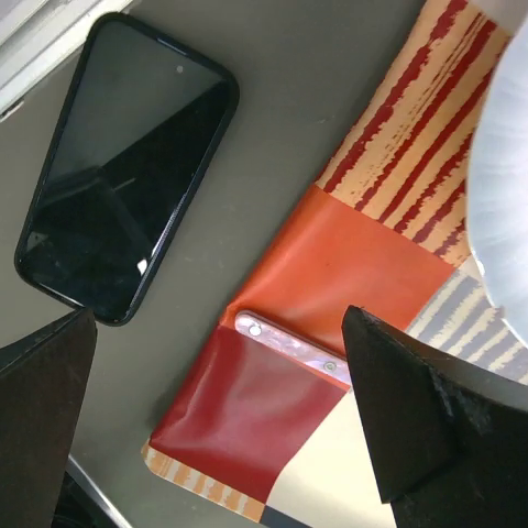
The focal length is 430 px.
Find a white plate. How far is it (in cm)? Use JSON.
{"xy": [515, 151], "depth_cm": 15.8}
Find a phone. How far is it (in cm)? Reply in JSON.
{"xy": [149, 109], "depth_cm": 20.2}
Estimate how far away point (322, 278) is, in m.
0.22
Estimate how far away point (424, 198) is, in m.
0.20
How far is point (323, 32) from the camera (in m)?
0.19
